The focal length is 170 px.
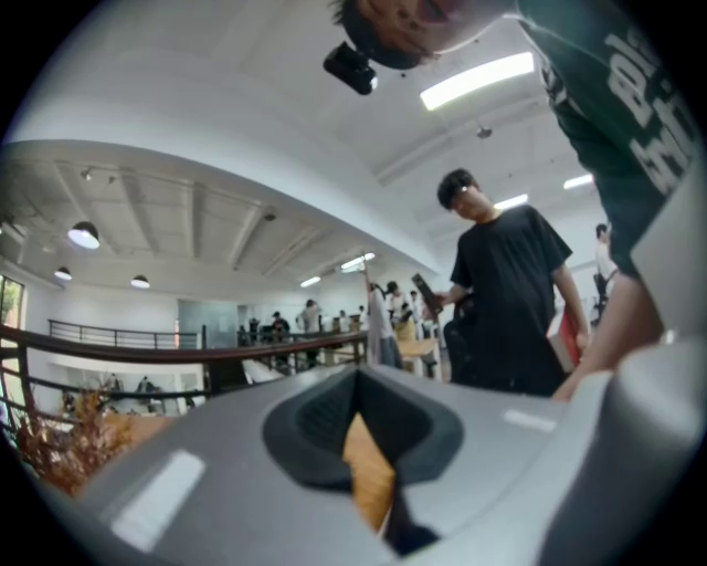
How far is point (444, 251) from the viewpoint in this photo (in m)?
4.312

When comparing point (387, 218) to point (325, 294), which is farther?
point (325, 294)

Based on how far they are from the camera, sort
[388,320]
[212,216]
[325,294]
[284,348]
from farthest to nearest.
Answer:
[325,294]
[212,216]
[388,320]
[284,348]

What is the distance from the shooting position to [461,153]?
82.29 inches

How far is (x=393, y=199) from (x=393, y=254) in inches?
46.38

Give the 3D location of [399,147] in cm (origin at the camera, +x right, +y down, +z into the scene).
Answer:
(70.0, -217.7, 216.2)

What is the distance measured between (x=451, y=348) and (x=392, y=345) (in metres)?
0.444

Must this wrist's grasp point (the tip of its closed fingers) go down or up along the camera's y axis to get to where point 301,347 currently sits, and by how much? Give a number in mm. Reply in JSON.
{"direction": "down", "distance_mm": 380}

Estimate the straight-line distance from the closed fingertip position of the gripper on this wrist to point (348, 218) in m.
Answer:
1.758

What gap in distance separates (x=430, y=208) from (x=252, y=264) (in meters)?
5.698

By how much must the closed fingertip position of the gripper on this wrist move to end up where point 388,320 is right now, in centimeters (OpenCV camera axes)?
(24.0, 21.9, 110.8)

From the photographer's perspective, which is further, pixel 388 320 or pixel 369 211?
pixel 369 211

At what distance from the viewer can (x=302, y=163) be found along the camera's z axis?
4.505 feet

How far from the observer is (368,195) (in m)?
2.197

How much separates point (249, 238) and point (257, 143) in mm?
3339

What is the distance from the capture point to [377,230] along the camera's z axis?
2130 mm

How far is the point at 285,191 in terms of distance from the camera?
1.161 meters

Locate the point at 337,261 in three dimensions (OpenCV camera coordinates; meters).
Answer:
(-0.573, -0.721, 5.255)

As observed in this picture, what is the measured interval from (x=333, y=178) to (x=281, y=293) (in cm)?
494.0

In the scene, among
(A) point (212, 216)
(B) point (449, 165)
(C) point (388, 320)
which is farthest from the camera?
(A) point (212, 216)

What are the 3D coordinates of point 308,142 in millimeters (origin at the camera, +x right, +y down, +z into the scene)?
(-532, -1622, 1517)

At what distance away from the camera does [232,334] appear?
4.900 metres

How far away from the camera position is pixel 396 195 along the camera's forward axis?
3.118 metres

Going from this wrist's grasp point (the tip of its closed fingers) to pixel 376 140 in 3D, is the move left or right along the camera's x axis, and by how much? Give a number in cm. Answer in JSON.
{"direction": "right", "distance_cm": 30.6}

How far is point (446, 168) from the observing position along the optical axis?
2.449 m

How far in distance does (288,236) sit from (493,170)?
4.858m

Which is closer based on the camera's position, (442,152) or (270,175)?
(270,175)
